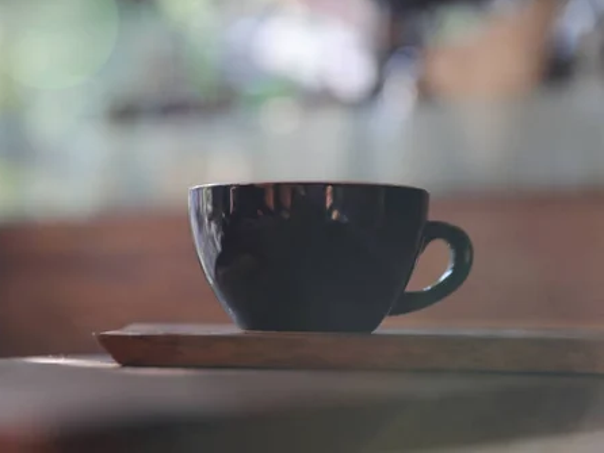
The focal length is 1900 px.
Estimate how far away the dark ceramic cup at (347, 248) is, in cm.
74.3
